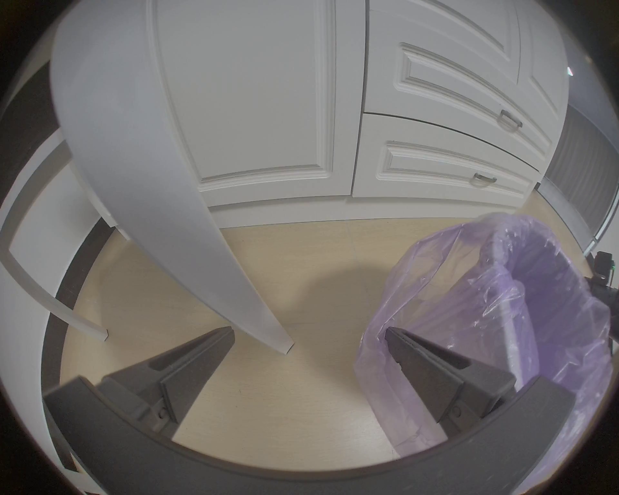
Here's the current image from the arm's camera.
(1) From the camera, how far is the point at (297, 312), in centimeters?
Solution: That's 29.4 cm.
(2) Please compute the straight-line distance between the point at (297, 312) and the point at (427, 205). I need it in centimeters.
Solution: Best guess: 43.9 cm.
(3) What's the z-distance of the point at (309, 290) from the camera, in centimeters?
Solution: Depth: 32.0 cm.
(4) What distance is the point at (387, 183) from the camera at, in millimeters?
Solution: Its depth is about 343 mm.
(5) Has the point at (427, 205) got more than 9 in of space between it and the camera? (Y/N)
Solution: Y
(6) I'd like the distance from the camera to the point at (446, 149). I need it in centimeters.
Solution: Depth: 26.6 cm.
